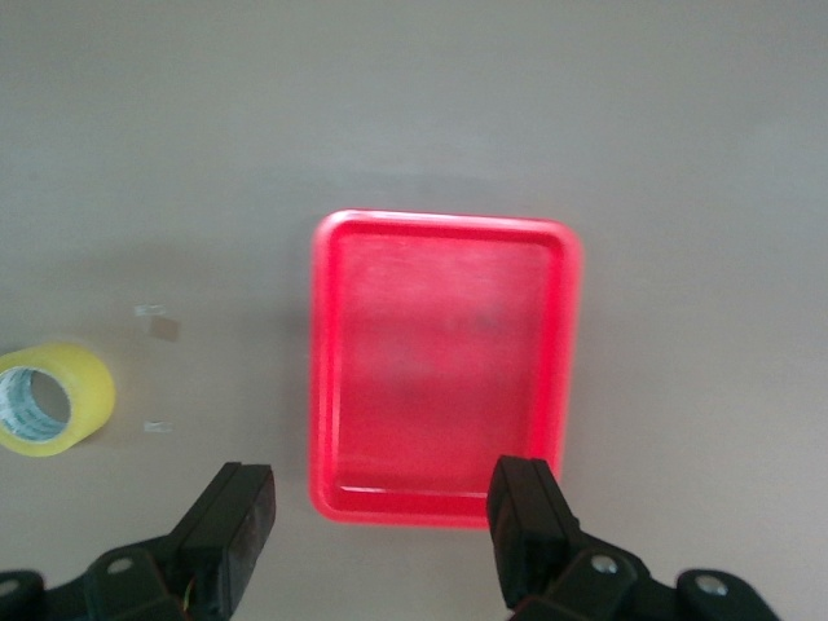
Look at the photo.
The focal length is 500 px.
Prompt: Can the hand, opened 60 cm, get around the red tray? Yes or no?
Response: yes

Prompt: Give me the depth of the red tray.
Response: 53.3 cm

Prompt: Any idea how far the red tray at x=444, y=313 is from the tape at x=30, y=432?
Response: 45.1 cm

